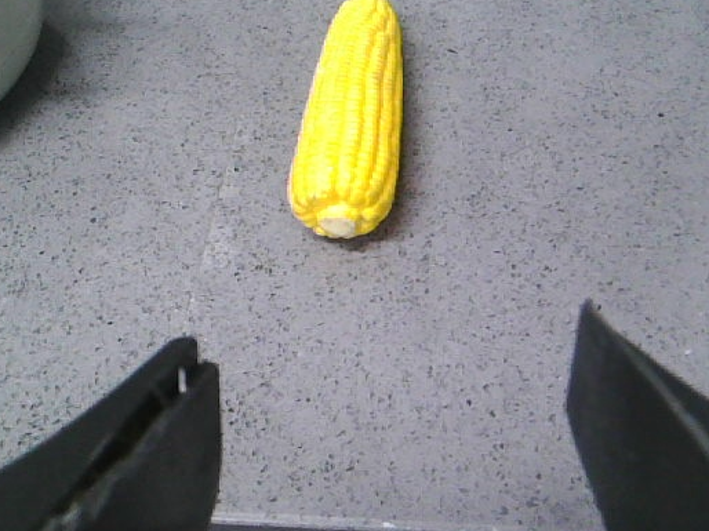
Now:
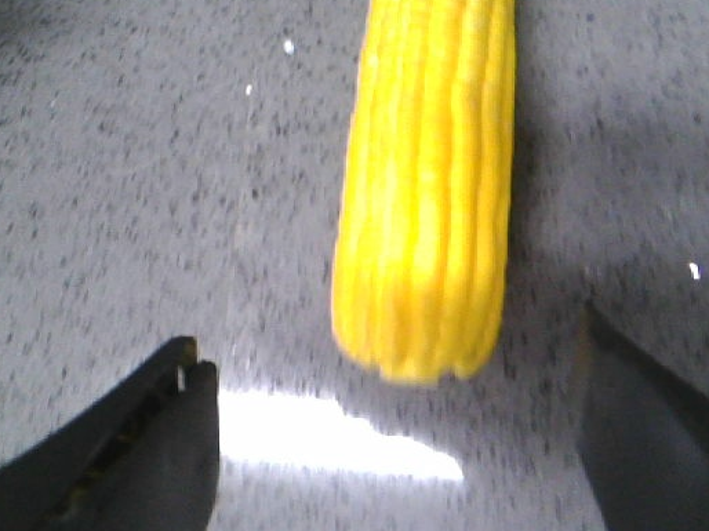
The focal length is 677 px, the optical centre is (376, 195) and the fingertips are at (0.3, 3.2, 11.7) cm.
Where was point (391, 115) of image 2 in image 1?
[331, 85]
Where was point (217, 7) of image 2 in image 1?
[222, 82]
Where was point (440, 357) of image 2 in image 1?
[357, 191]
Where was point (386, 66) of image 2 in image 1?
[329, 67]
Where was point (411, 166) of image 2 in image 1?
[342, 103]
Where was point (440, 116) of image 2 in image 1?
[359, 83]
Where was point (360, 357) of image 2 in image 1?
[308, 198]
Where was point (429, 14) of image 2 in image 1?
[354, 46]
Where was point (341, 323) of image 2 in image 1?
[296, 186]
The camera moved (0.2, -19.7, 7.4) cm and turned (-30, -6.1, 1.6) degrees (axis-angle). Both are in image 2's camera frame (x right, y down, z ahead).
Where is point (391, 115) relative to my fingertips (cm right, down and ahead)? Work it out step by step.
In image 1: (331, 85)
Lens distortion: small
With the camera's turn undone = (331, 85) rotated by (30, 6.1, -1.6) degrees = (393, -357)
Parallax in y = -357 - 115 = -472 px
Pixels from centre = -357 - 195 = -552 px
Depth = (focal length * move down - pixels from centre * move ahead) / parallax = (677 * (-19.7) - (-552) * 7.4) / (-472) = (-13336.9 - (-4084.8)) / (-472) = -9252.1 / (-472) = 19.6 cm
Right of the camera = (x - centre x) * depth / focal length = (391 - 376) * 19.6 / 677 = 0.4 cm
Down from the camera = (y - centre y) * depth / focal length = (115 - 195) * 19.6 / 677 = -2.3 cm
Offset = (right, down, depth) - fingertips = (0.4, -2.3, 19.6) - (0.3, 3.2, 11.7) = (0.1, -5.5, 7.9) cm
Would the fingertips close on that exact spot? no
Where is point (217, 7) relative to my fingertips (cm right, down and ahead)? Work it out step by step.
In image 1: (222, 82)
Lens distortion: small
With the camera's turn undone = (222, 82) rotated by (30, 6.1, -1.6) degrees = (257, -349)
Parallax in y = -349 - 7 = -356 px
Pixels from centre = -349 - 195 = -544 px
Depth = (focal length * move down - pixels from centre * move ahead) / parallax = (677 * (-19.7) - (-544) * 7.4) / (-356) = (-13336.9 - (-4025.6)) / (-356) = -9311.3 / (-356) = 26.2 cm
Right of the camera = (x - centre x) * depth / focal length = (217 - 376) * 26.2 / 677 = -6.2 cm
Down from the camera = (y - centre y) * depth / focal length = (7 - 195) * 26.2 / 677 = -7.3 cm
Offset = (right, down, depth) - fingertips = (-6.2, -7.3, 26.2) - (0.3, 3.2, 11.7) = (-6.5, -10.5, 14.5) cm
Would the fingertips close on that exact spot? no
